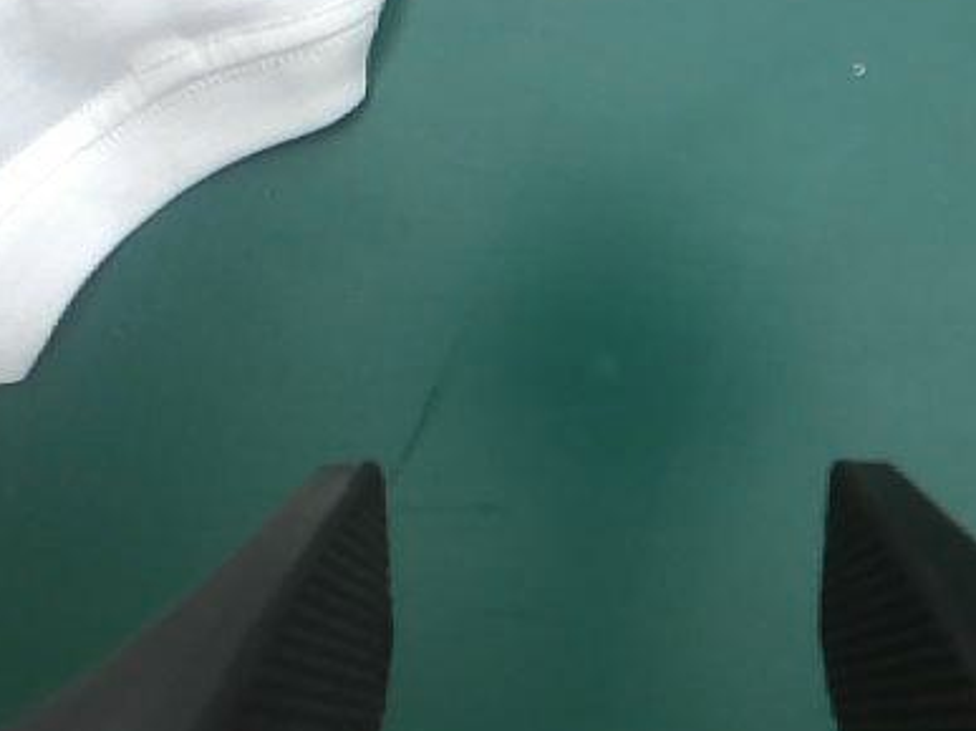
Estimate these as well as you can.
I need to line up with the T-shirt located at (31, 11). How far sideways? The horizontal offset in the image from the tool tip to the T-shirt is 4.4 inches left.
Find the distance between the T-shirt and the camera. The camera sees the T-shirt at a depth of 9.8 inches.
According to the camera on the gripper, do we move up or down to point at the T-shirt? To point right at the T-shirt, the image-frame shift for the gripper is up.
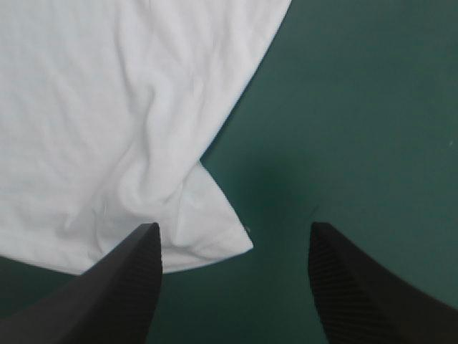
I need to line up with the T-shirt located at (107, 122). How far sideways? The horizontal offset in the image from the tool tip to the T-shirt located at (107, 122) is 4.1 inches left.
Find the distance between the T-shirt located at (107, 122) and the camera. The camera sees the T-shirt located at (107, 122) at a depth of 11.7 inches.
